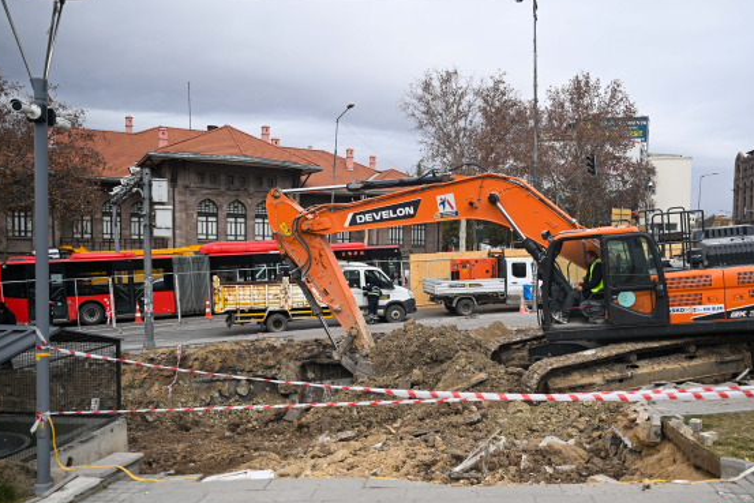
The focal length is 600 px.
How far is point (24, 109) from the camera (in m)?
5.281
